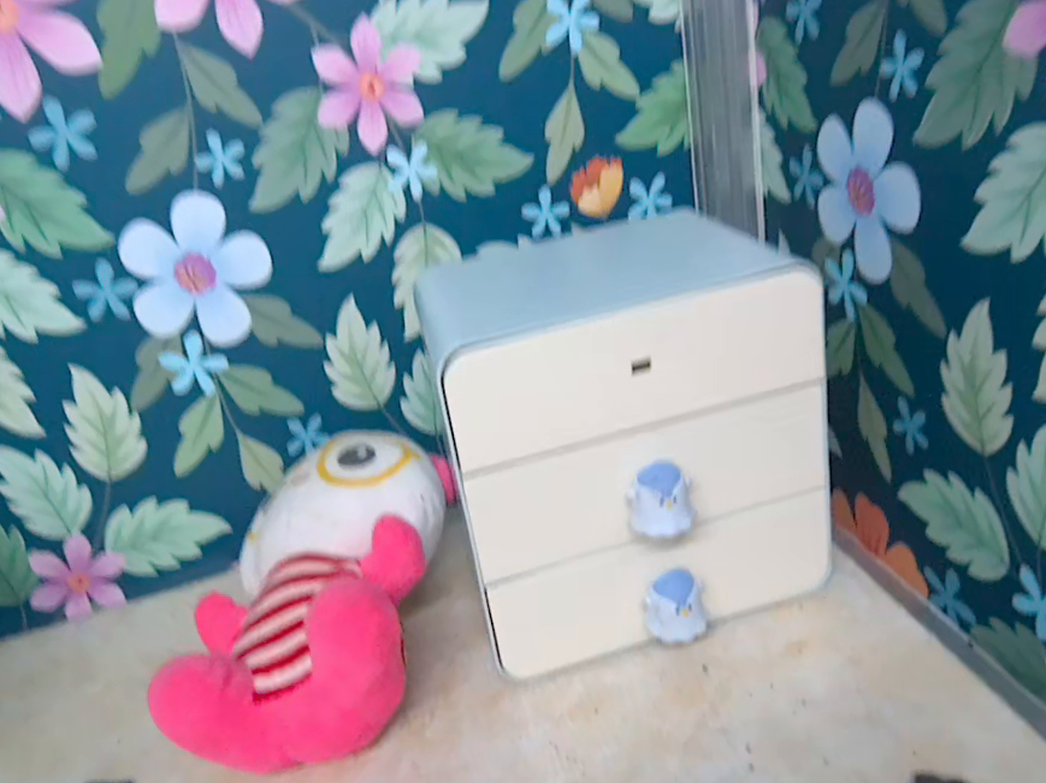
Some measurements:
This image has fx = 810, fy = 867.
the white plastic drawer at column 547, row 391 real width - 5.1 cm
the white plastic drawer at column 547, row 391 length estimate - 17.0 cm
